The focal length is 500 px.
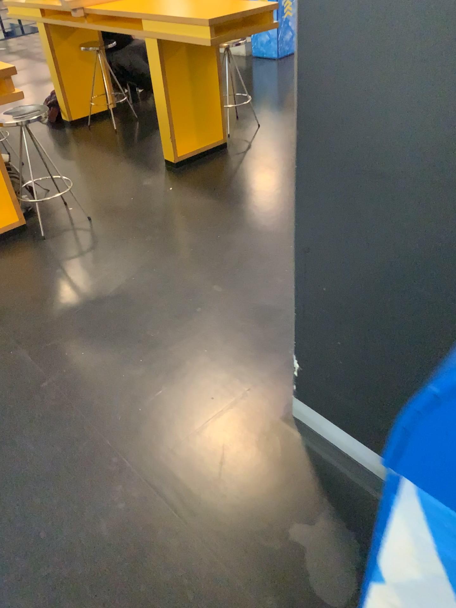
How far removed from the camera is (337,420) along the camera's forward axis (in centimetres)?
146

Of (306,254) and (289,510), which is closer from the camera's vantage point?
(306,254)

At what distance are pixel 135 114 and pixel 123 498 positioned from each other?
3602 millimetres

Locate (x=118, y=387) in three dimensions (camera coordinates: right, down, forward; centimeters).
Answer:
(-38, 32, 178)

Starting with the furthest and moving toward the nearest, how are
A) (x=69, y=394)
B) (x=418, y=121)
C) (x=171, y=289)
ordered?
(x=171, y=289) → (x=69, y=394) → (x=418, y=121)

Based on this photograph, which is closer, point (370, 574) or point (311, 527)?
point (370, 574)

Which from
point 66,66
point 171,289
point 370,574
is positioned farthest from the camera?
point 66,66

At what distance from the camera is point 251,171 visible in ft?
10.4

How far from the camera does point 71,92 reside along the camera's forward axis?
404 cm

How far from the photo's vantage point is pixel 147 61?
2.92m

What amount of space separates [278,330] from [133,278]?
763mm

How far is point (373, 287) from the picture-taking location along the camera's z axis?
1.11 m

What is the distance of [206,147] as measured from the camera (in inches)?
137

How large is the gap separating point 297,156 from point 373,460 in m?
0.86

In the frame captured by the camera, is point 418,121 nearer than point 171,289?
Yes

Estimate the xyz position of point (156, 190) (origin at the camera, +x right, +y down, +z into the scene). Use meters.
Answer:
(-0.42, -0.65, 3.05)

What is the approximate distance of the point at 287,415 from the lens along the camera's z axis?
162cm

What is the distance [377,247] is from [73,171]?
9.21ft

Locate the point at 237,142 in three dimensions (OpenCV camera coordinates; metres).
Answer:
(0.07, -1.10, 3.57)

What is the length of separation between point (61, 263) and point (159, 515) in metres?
1.48

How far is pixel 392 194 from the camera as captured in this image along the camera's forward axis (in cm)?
96

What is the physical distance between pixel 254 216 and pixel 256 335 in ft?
3.13

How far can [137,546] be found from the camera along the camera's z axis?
132cm
